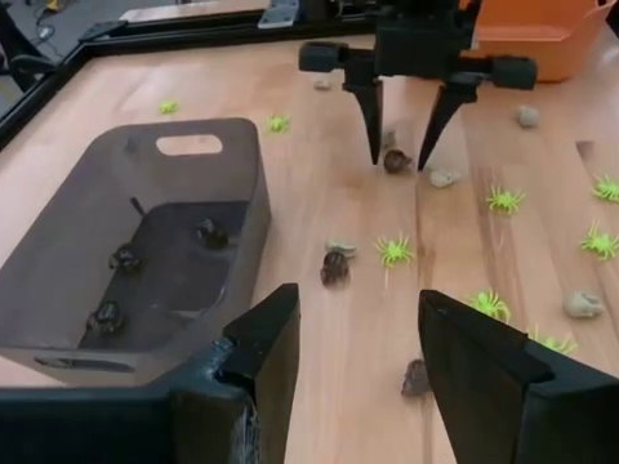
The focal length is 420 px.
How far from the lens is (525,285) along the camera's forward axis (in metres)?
0.284

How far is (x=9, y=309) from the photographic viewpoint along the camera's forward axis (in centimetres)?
25.6

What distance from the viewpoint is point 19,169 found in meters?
0.484

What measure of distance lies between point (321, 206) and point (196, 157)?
0.114 m

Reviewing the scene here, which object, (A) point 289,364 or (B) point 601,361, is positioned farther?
(B) point 601,361

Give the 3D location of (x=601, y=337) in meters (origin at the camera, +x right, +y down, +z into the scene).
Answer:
(0.181, 0.065, 0.252)

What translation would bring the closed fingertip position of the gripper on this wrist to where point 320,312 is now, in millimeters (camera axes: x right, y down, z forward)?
(-4, 37, 186)

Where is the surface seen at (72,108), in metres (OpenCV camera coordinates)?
(-0.316, -0.164, 0.561)

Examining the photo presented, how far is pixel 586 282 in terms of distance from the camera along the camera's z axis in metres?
0.278

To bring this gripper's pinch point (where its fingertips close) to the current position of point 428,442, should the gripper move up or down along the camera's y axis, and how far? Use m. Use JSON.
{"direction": "down", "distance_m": 0.097}

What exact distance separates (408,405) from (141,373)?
152 millimetres

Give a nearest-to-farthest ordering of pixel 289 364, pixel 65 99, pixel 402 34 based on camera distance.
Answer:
pixel 289 364 → pixel 402 34 → pixel 65 99

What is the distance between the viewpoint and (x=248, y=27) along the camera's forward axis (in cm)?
61.0

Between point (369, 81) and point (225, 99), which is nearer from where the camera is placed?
point (369, 81)

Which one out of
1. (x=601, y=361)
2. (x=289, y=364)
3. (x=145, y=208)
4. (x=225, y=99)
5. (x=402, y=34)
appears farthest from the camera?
(x=225, y=99)

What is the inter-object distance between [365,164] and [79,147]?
13.40 inches

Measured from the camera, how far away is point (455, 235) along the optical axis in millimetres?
322

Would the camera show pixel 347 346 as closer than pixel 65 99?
Yes

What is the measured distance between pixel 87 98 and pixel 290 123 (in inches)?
12.32

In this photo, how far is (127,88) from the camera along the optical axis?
57.8 cm

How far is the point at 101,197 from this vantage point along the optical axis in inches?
13.37

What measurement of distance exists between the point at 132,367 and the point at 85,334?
116 mm

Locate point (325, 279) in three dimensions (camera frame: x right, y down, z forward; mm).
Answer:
(12, 35, 309)

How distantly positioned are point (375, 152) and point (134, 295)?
236 millimetres

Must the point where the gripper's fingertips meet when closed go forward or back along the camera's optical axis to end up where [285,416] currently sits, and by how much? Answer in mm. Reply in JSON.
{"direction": "back", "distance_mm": 24}

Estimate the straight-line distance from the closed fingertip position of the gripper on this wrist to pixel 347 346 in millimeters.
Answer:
176

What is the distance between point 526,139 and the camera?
38.3 cm
